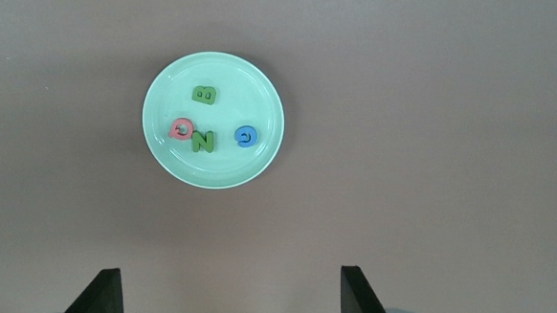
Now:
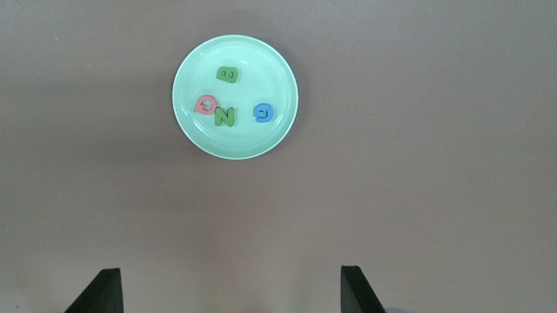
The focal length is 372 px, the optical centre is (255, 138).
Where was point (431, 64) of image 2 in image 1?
[431, 78]
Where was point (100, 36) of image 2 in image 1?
[58, 56]
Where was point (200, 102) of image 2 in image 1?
[175, 127]
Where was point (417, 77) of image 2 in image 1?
[416, 92]
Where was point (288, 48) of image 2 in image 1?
[271, 64]
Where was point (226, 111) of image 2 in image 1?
[204, 135]
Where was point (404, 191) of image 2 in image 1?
[403, 215]
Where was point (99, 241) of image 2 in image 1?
[71, 277]
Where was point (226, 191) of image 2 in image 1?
[208, 221]
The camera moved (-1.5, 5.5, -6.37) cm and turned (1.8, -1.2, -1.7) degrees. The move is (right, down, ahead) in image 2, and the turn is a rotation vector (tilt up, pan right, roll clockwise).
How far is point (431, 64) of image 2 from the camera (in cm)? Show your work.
In image 1: (431, 78)
Lens distortion: small
Corrected for the turn = (431, 78) rotated by (-1.8, 1.2, 1.7) degrees = (441, 95)
Parallax in y = 95 - 64 = 31 px
Pixels from centre = 95 - 138 = -43 px
Depth = (focal length × move down - pixels from centre × move ahead) / parallax = (372 × 5.5 - (-43) × (-6.37)) / 31 = (2046 - 273.91) / 31 = 1772.09 / 31 = 57.2 cm
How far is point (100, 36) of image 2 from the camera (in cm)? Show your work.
In image 1: (58, 56)
Lens distortion: small
Corrected for the turn = (58, 56) rotated by (-1.8, 1.2, 1.7) degrees = (71, 63)
Parallax in x = 71 - 100 = -29 px
Pixels from centre = 71 - 255 = -184 px
Depth = (focal length × move right - pixels from centre × move ahead) / parallax = (372 × (-1.5) - (-184) × (-6.37)) / (-29) = (-558 - 1172.08) / (-29) = -1730.08 / (-29) = 59.7 cm
